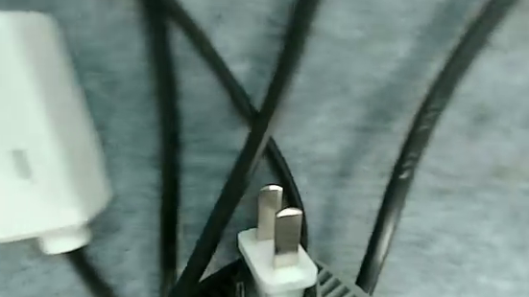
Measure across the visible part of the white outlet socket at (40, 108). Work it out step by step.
Physical size ≈ 6.0 cm
Edges: (40, 13), (40, 247)
Size in pixels = 247 − 13 = 234 px
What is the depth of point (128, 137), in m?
0.113
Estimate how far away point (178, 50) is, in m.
0.104
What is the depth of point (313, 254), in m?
0.123
